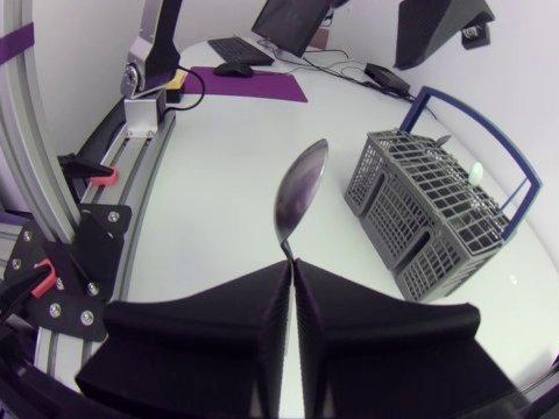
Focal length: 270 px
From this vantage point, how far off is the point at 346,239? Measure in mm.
359

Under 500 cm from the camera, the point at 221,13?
yes

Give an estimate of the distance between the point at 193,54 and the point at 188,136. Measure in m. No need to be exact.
0.66

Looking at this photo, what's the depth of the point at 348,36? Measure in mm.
1560

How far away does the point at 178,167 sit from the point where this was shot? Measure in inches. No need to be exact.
16

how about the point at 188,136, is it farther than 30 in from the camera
no

